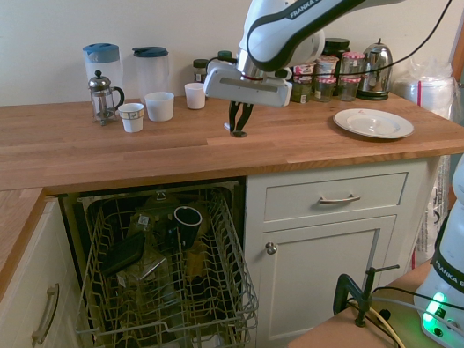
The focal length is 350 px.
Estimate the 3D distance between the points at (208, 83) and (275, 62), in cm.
21.3
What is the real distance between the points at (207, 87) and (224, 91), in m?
0.040
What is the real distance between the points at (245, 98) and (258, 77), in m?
0.061
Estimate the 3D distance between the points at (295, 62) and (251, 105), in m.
0.196
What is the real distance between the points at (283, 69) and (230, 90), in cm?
12.9
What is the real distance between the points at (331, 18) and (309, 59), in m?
0.148
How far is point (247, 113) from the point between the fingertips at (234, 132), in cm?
6.8
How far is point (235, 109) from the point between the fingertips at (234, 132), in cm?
7.2
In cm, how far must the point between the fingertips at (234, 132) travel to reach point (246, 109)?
7.6
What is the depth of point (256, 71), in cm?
78.1
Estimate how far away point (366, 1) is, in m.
0.549
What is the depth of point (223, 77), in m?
0.810
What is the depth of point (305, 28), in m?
0.590
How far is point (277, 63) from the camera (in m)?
0.643
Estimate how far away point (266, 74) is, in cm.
79.0
